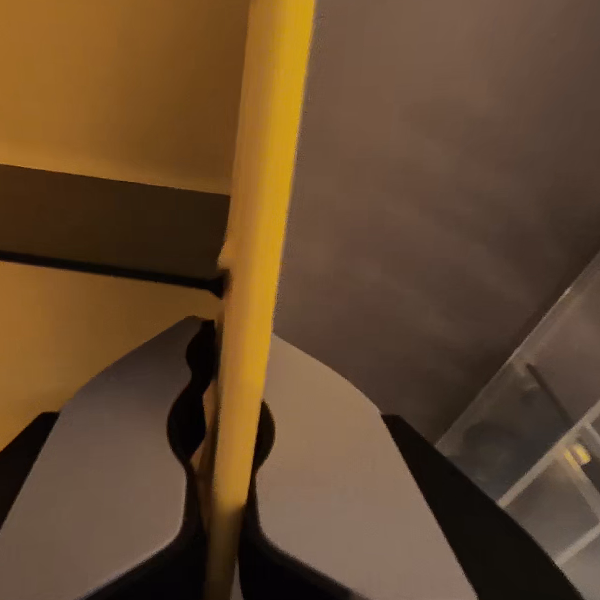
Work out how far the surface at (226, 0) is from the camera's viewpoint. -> Around 141 millimeters.
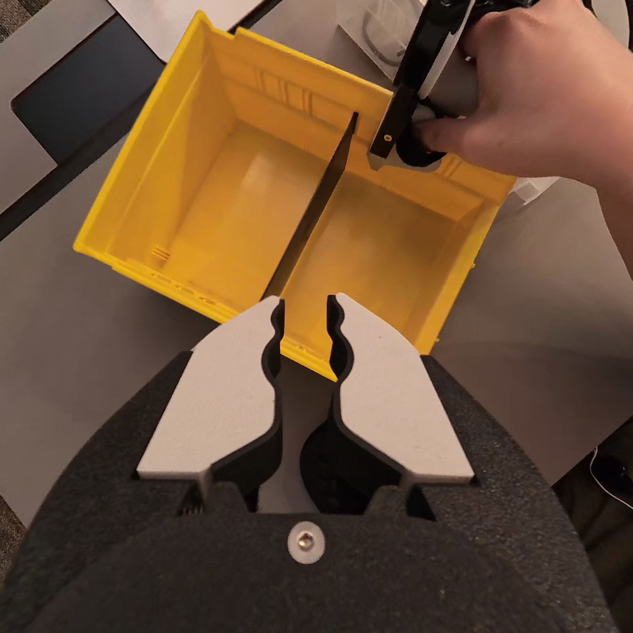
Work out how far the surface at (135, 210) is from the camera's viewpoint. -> Around 277 millimeters.
